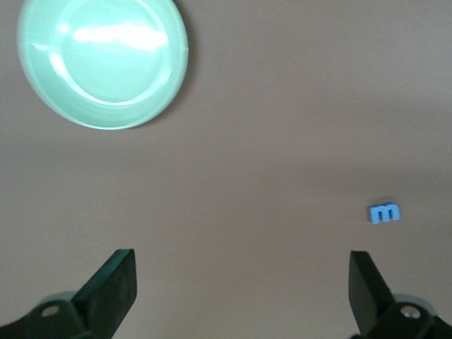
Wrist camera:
How far should I advance the hand so its fingertips are level with the green plate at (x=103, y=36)? A rough figure will do. 301 millimetres.
In the image from the wrist camera, what shift lines the gripper up on the green plate? A rough figure will do. Left by 192 millimetres; up by 159 millimetres.
